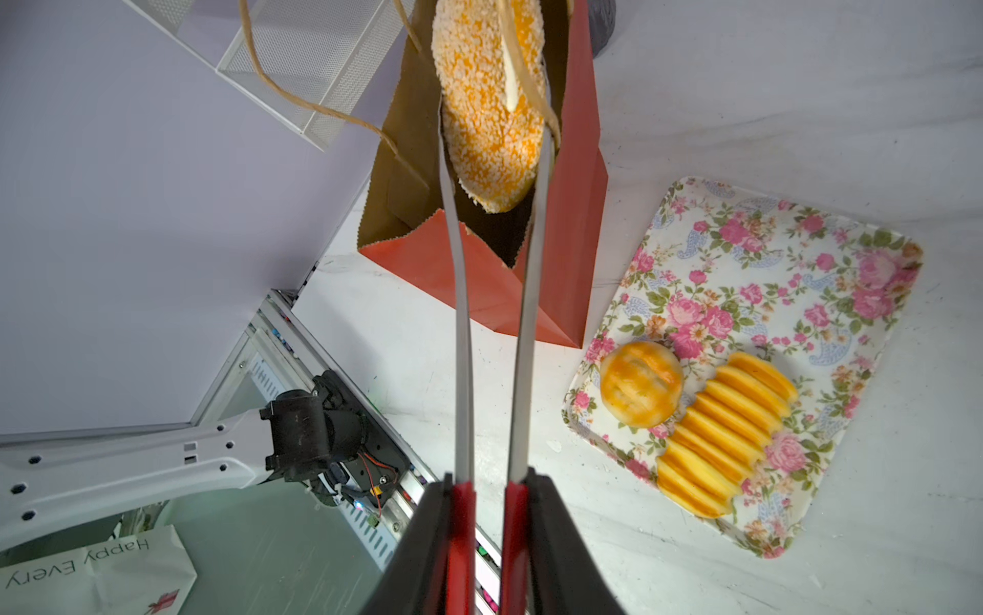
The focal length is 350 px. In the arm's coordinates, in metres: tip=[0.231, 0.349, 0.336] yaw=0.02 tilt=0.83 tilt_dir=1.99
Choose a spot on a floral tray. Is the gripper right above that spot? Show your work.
Floral tray: pixel (798, 276)
Spot straight below the gripper: (487, 498)
Gap right in the picture ≈ 0.199 m
Gap up in the picture ≈ 0.143 m
Picture right, in the arm's axes = (cos(yaw), sin(yaw)) = (cos(0.02), sin(0.02)) = (1.000, 0.020)
Picture up, in the arm's axes = (-sin(yaw), cos(yaw)) = (-0.020, 1.000)
Move = gap right * picture right + gap up * picture up = 0.199 * (1.000, 0.020) + 0.143 * (-0.020, 1.000) = (0.196, 0.147) m
Goal = tip + move = (0.231, 0.349) + (0.196, 0.147) = (0.427, 0.496) m
Distance to move = sqrt(0.196^2 + 0.147^2) = 0.245 m
Lined up (within 0.02 m)? 0.245 >= 0.02, so no
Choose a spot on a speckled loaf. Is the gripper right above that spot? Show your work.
Speckled loaf: pixel (489, 107)
Spot straight below the gripper: (487, 498)
Gap right in the picture ≈ -0.002 m
Gap up in the picture ≈ 0.132 m
Picture right, in the arm's axes = (cos(yaw), sin(yaw)) = (cos(0.02), sin(0.02)) = (1.000, 0.020)
Picture up, in the arm's axes = (-sin(yaw), cos(yaw)) = (-0.020, 1.000)
Move = gap right * picture right + gap up * picture up = -0.002 * (1.000, 0.020) + 0.132 * (-0.020, 1.000) = (-0.005, 0.132) m
Goal = tip + move = (0.231, 0.349) + (-0.005, 0.132) = (0.226, 0.481) m
Distance to move = sqrt((-0.005)^2 + 0.132^2) = 0.132 m
Lined up (within 0.02 m)? 0.132 >= 0.02, so no
